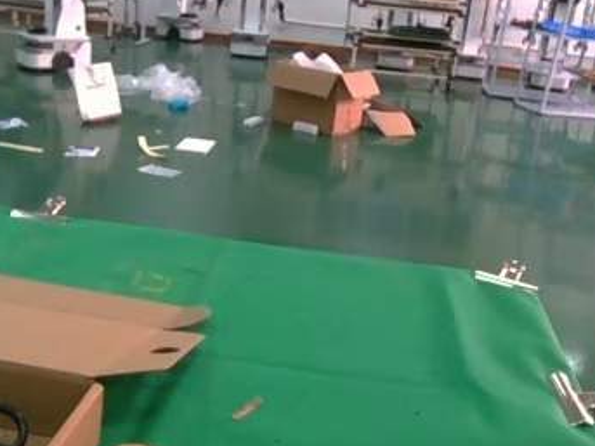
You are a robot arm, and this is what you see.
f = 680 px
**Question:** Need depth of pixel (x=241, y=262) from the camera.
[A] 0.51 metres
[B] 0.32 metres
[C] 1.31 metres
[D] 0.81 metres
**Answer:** D

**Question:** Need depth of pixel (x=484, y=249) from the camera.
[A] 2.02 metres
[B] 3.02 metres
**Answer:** A

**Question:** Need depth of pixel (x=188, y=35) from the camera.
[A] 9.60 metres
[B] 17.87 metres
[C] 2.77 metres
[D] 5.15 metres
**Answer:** D

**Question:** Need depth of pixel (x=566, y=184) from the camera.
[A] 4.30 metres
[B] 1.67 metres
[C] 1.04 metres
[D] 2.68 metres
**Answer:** D

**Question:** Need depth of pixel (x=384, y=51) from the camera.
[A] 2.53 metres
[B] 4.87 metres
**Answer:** B

